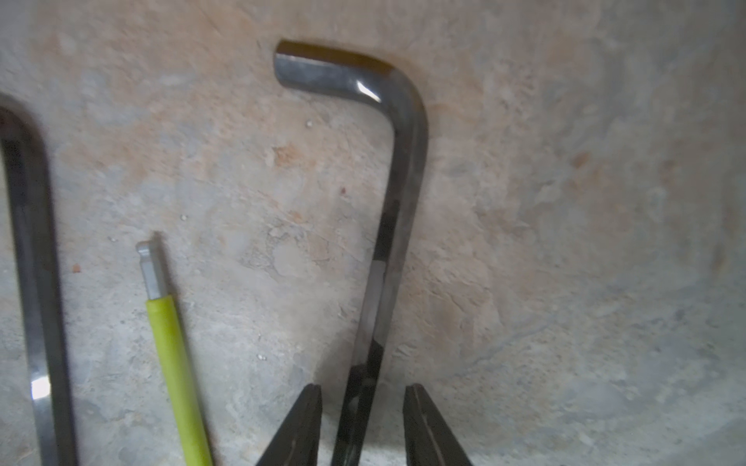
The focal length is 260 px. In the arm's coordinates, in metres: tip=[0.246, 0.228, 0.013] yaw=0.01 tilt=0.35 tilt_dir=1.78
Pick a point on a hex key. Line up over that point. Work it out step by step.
Hex key: at (312, 68)
Going straight down, the gripper lands at: (365, 393)
Offset right in the picture ~ -0.016 m
Offset up in the picture ~ 0.100 m
Picture right, in the arm's axes = (cos(yaw), sin(yaw)) = (cos(0.01), sin(0.01)) = (1.000, 0.010)
Picture up, in the arm's axes = (-sin(yaw), cos(yaw)) = (-0.010, 1.000)
Move = offset right * picture right + offset up * picture up = -0.016 * (1.000, 0.010) + 0.100 * (-0.010, 1.000) = (-0.017, 0.100) m
New position = tip + move = (0.246, 0.228) + (-0.017, 0.100) = (0.229, 0.328) m
Distance to move = sqrt((-0.017)**2 + 0.100**2) = 0.101 m
Lined up before the move (within 0.02 m)? 0.101 >= 0.02, so no
